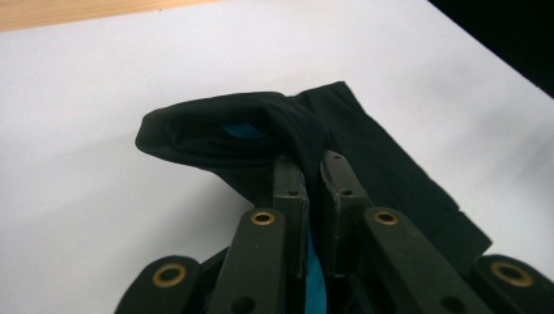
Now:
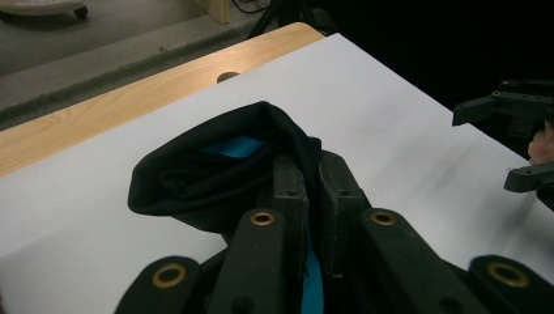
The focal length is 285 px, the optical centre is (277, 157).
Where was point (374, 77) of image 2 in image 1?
[442, 32]
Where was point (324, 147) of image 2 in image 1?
[386, 97]
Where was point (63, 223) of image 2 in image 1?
[2, 129]
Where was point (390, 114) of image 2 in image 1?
[463, 75]
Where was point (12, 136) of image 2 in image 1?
out of view
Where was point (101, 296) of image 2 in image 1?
[45, 248]
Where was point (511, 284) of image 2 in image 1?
on the gripper
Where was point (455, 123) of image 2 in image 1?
moved
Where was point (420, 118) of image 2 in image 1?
[498, 87]
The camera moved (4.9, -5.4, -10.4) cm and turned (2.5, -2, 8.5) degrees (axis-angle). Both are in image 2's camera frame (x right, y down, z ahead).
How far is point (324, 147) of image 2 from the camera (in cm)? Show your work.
Same point in image 1: (386, 97)
Lens distortion: small
With the camera's turn undone = (386, 97) rotated by (-2.5, 2, -8.5) degrees = (387, 93)
Parallax in x = 387 - 324 = 63 px
Pixels from centre = 387 - 277 = 110 px
Depth = (focal length × move right - pixels from centre × move ahead) / parallax = (285 × 4.9 - 110 × (-10.4)) / 63 = (1396.5 - (-1144)) / 63 = 2540.5 / 63 = 40.3 cm
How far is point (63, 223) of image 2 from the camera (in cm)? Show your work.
Same point in image 1: (2, 129)
Lens distortion: small
With the camera's turn undone = (2, 129) rotated by (-2.5, 2, -8.5) degrees = (20, 181)
Parallax in x = 20 - 63 = -43 px
Pixels from centre = 20 - 277 = -257 px
Depth = (focal length × move right - pixels from centre × move ahead) / parallax = (285 × 4.9 - (-257) × (-10.4)) / (-43) = (1396.5 - 2672.8) / (-43) = -1276.3 / (-43) = 29.7 cm
